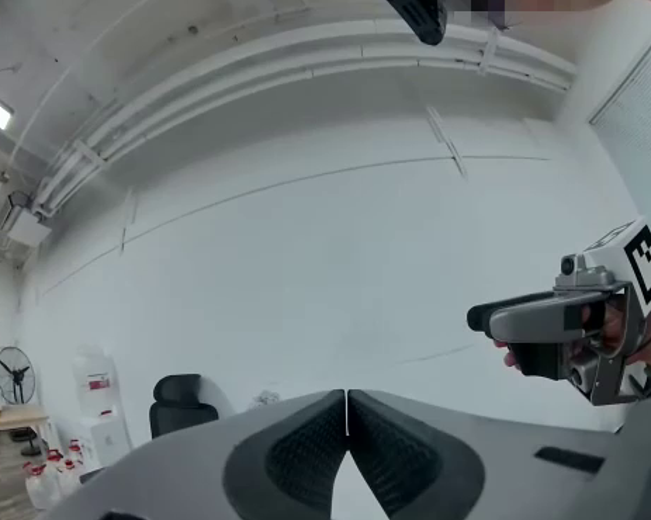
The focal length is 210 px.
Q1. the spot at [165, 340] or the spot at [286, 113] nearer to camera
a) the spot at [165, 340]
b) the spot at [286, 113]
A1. a

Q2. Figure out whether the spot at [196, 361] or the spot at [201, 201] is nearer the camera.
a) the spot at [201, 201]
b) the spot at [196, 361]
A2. b

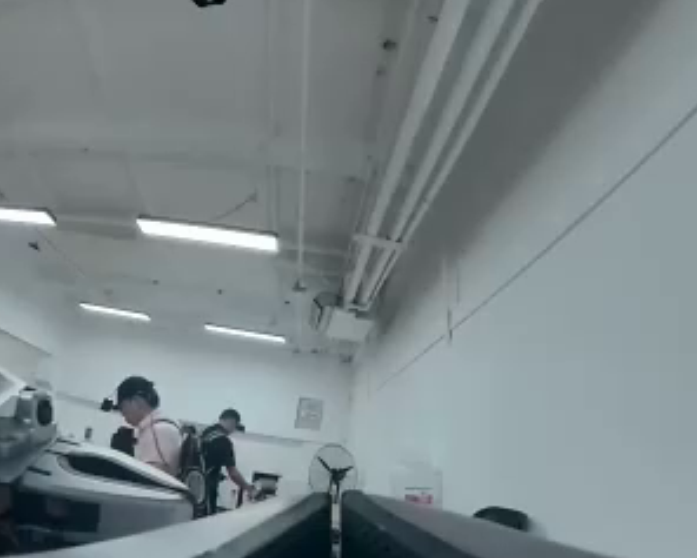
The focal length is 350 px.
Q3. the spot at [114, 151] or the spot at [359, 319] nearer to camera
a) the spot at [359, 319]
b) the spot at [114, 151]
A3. b

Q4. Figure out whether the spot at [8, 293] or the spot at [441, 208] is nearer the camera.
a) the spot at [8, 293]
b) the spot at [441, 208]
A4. b

